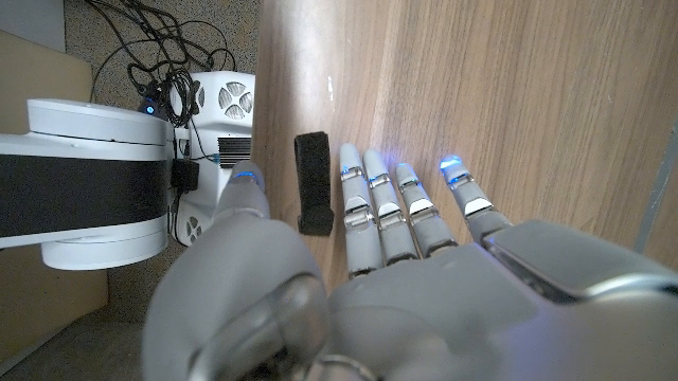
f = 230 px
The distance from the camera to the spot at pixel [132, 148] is three hundred fifty-three millimetres.
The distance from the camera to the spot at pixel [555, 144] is two hundred fifty millimetres.
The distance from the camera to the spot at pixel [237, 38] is eight hundred seventy-five millimetres.
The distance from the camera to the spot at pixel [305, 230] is two hundred twenty-three millimetres.
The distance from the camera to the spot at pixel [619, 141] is two hundred sixty millimetres.
